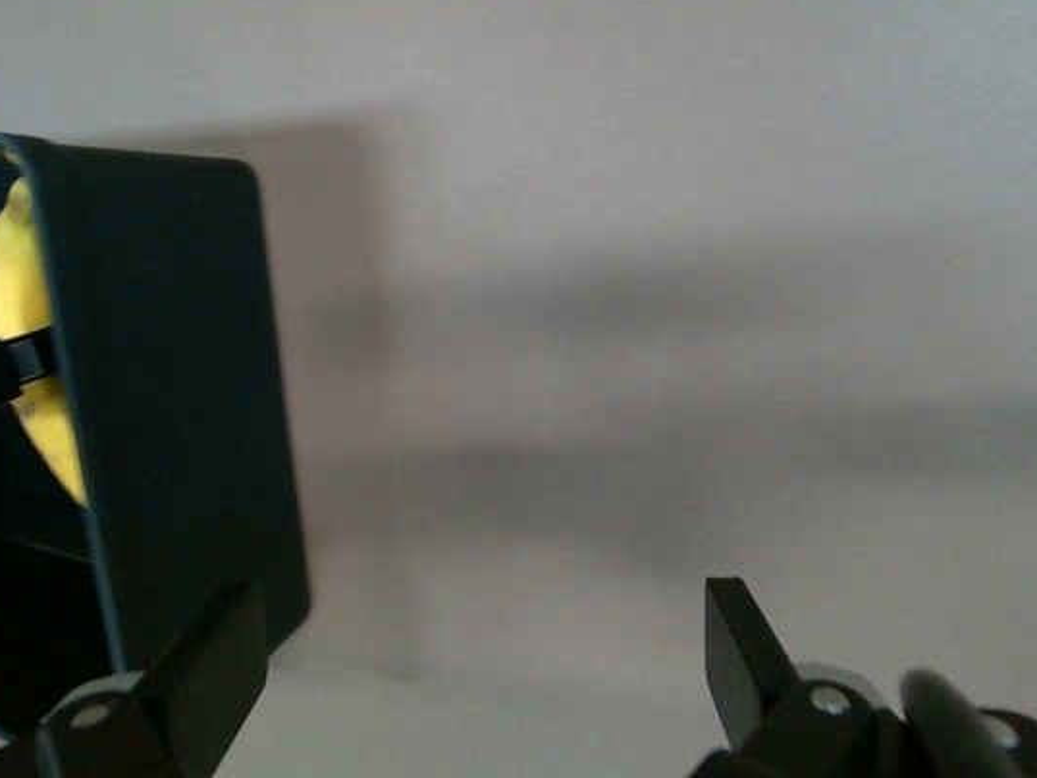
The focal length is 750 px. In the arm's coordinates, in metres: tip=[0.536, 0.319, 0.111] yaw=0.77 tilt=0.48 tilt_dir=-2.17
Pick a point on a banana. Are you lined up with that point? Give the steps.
Banana: at (12, 285)
Going straight down, the gripper lands at: (651, 422)
Error right in the image ≈ -0.259 m
Error up in the image ≈ 0.043 m
Image right, in the arm's axes = (cos(yaw), sin(yaw)) = (cos(0.77), sin(0.77)) = (0.718, 0.696)
Image up, in the arm's axes = (-sin(yaw), cos(yaw)) = (-0.696, 0.718)
Move = error right · image right + error up · image up = -0.259 · (0.718, 0.696) + 0.043 · (-0.696, 0.718) = (-0.216, -0.149) m
Target = tip + move = (0.536, 0.319) + (-0.216, -0.149) = (0.320, 0.170) m
Distance to move = √((-0.216)² + (-0.149)²) = 0.262 m
Lined up (within 0.02 m)? 0.262 ≥ 0.02, so no
